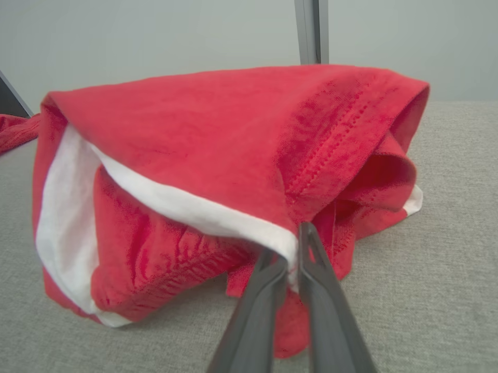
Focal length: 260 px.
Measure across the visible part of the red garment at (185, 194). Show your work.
Actual size ≈ 16.9 cm
Endpoints: (33, 216), (411, 163)
Apparent size = √((411 - 33)² + (216 - 163)²) = 382 px
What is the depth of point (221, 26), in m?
0.569
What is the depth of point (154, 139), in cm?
10.8
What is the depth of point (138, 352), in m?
0.120
